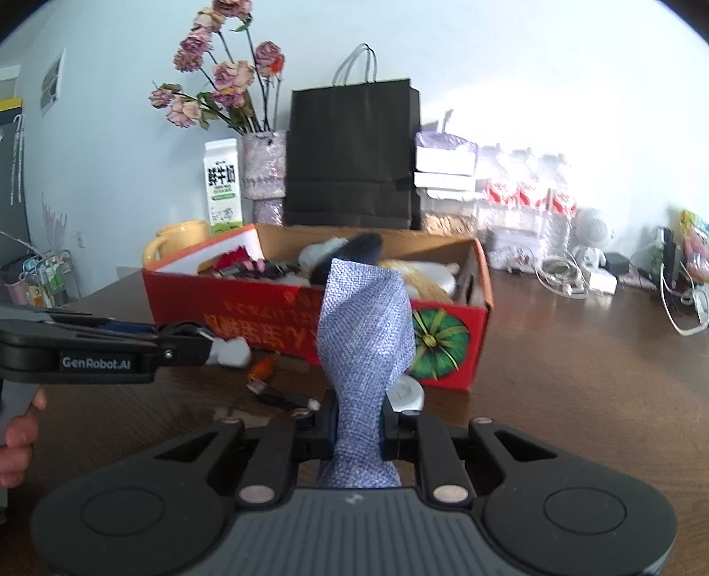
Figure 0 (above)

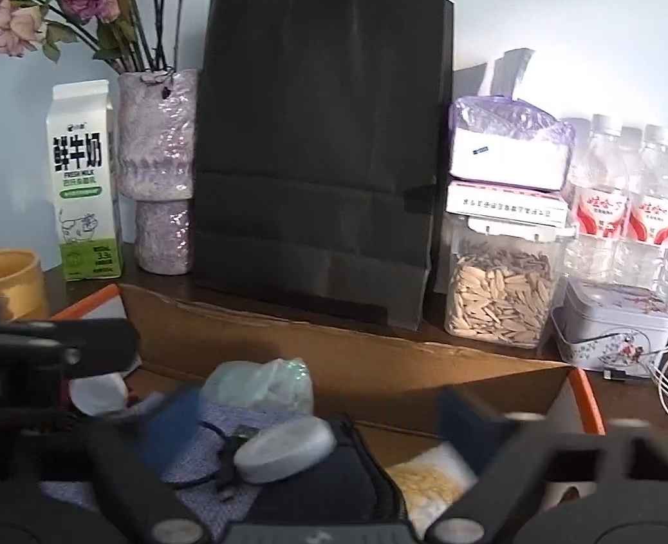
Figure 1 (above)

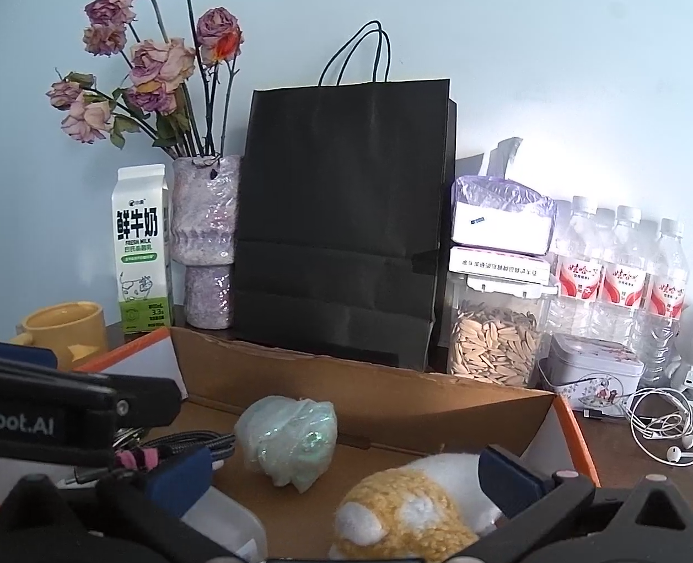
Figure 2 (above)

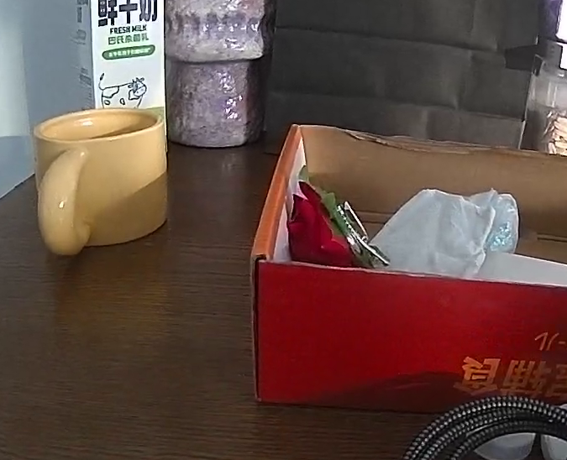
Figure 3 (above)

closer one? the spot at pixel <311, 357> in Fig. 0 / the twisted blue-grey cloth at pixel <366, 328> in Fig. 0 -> twisted blue-grey cloth at pixel <366, 328> in Fig. 0
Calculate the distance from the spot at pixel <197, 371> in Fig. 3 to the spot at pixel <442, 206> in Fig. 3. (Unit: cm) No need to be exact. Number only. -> 17
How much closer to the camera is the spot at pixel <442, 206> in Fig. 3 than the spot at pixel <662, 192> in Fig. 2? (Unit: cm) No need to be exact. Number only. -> 6
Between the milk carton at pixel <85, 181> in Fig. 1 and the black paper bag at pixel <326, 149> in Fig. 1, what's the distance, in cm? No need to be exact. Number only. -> 28
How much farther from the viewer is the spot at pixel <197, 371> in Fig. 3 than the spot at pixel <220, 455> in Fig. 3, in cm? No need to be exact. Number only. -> 5
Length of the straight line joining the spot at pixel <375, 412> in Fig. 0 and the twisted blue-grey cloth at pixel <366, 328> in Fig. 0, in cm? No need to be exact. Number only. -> 4
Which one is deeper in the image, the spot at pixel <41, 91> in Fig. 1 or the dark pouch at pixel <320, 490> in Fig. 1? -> spot at pixel <41, 91> in Fig. 1
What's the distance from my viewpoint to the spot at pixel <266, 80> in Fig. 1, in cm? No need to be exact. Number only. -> 45
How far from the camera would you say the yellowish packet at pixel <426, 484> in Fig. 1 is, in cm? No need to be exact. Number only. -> 19
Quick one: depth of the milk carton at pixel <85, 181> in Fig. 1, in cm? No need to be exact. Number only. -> 49
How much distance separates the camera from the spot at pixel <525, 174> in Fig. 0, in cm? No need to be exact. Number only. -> 53
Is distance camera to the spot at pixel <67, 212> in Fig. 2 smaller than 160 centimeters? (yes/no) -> Yes.
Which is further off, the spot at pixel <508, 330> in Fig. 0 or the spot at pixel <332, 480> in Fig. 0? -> spot at pixel <508, 330> in Fig. 0
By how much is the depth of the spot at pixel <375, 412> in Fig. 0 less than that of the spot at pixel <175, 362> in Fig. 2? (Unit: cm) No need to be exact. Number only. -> 23
